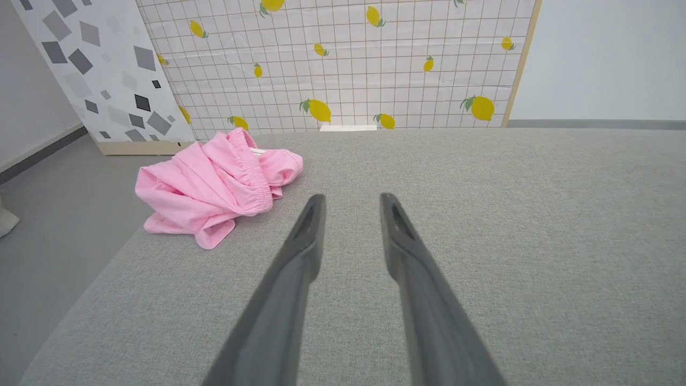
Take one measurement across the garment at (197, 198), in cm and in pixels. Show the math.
Physical size ≈ 21.3 cm
Edge pixels: (144, 223), (295, 153)
Size in the image = sqrt((295 - 144)^2 + (223 - 153)^2) = 166 px
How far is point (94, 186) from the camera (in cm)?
110.5
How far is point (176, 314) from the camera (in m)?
0.238
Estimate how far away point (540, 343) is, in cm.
19.1
